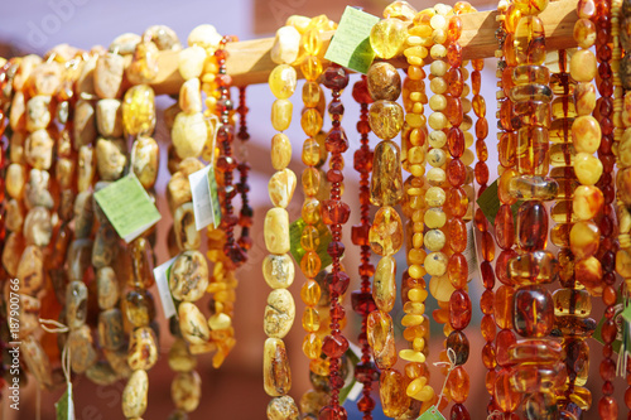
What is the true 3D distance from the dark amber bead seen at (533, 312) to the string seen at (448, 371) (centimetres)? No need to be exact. 6cm.
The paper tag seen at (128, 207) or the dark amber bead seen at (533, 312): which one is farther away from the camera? The paper tag.
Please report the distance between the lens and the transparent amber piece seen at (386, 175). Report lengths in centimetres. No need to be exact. 49cm.
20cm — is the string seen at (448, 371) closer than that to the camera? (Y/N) N.
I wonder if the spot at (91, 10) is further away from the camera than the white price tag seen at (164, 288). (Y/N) Y.
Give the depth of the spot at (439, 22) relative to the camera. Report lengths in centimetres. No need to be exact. 50cm.
